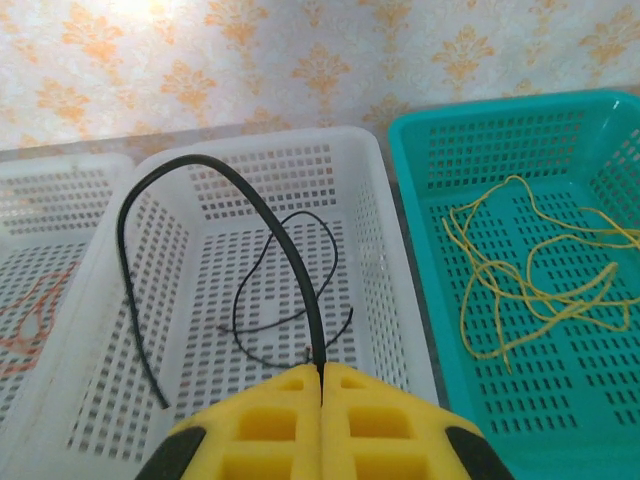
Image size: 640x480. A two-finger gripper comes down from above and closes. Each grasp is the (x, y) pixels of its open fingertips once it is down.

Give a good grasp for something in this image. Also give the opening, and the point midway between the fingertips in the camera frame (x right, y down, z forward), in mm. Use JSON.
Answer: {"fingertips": [[502, 293], [508, 261]], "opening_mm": 40, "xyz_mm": [182, 40, 391]}

